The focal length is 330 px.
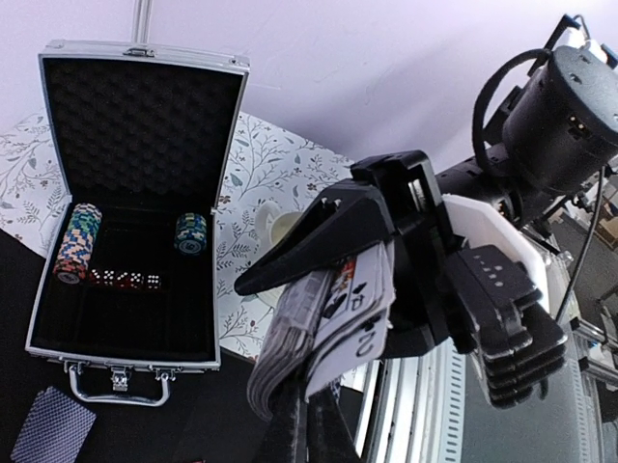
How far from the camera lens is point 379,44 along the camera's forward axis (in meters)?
0.56

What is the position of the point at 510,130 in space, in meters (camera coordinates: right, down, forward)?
(0.107, -0.051, 0.145)

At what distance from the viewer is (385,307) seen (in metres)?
0.09

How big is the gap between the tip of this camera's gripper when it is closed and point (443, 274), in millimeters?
61

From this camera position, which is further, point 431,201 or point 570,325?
point 570,325

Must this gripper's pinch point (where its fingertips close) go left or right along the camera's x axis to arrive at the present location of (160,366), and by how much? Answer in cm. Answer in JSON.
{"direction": "left", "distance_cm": 13.9}

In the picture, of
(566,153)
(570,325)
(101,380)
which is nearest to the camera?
(566,153)

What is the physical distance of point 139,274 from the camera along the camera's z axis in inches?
13.44

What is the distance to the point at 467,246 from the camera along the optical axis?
0.456 feet

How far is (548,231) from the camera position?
82.7 centimetres

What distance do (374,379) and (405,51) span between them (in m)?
0.57

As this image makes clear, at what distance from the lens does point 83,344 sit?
0.25 meters

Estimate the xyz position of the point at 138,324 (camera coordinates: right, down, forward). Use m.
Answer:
(-0.179, 0.103, 0.310)

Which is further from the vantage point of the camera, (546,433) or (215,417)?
(546,433)

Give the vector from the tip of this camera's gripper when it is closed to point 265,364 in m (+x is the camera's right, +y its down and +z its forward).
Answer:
(-0.013, -0.010, 0.001)

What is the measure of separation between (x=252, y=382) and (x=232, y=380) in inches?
10.00

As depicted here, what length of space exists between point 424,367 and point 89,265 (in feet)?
1.45

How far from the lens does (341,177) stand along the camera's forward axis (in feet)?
2.06

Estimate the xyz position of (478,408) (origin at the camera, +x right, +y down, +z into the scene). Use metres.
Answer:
(0.248, 0.261, 0.382)

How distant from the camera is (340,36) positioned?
570 millimetres

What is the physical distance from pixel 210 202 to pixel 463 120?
52.9 centimetres

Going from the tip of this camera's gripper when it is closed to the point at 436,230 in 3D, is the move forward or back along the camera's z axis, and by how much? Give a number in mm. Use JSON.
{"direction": "forward", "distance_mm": 48}

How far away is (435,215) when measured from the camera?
0.461 ft

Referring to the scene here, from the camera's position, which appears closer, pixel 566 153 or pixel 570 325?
pixel 566 153

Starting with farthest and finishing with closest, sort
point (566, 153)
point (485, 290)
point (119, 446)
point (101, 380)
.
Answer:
point (101, 380)
point (119, 446)
point (566, 153)
point (485, 290)

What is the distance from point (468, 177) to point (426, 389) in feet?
1.09

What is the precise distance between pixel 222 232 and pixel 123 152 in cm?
17.5
